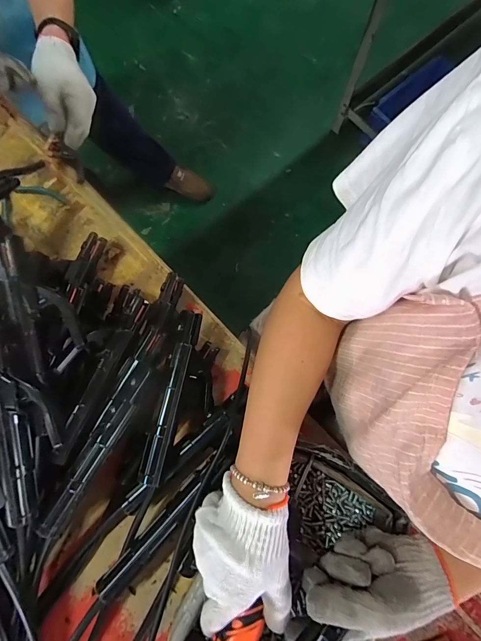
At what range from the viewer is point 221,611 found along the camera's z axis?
12.20 inches

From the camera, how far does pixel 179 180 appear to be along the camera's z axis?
1.356m

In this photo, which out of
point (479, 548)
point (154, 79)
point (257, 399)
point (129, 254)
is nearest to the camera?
point (479, 548)

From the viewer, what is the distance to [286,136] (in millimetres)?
1680

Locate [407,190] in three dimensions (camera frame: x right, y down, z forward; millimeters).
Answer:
(97, -75, 201)

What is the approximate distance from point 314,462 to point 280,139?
1657 millimetres

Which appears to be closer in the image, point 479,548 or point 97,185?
point 479,548

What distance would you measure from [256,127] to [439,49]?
29.78 inches

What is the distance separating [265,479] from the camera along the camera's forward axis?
1.006 feet

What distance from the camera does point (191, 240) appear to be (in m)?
1.300

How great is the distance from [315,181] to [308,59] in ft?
2.107

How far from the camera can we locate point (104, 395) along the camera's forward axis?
15.26 inches

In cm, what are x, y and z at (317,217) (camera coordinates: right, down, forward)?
(30.4, -40.4, 136.6)

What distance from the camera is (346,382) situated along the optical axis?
13.17 inches

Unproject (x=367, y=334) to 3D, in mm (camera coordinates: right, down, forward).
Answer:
(112, 13, 304)

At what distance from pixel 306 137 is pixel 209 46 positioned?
58.4 centimetres

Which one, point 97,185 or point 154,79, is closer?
point 97,185

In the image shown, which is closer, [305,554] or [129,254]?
[305,554]

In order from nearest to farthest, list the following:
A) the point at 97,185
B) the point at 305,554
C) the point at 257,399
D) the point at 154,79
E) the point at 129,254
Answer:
the point at 257,399, the point at 305,554, the point at 129,254, the point at 97,185, the point at 154,79

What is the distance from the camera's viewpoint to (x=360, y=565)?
32.2 cm

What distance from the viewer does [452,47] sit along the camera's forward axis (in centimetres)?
128.5

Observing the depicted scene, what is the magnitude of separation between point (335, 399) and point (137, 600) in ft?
1.098

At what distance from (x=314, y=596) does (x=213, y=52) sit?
6.285ft
